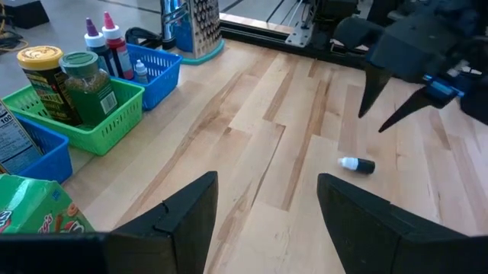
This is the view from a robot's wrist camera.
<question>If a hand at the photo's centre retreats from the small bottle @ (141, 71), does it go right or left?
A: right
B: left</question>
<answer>A</answer>
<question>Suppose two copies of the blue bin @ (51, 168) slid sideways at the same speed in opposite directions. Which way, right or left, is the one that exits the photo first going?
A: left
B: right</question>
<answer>A</answer>
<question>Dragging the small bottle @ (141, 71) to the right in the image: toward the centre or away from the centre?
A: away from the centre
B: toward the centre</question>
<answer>B</answer>
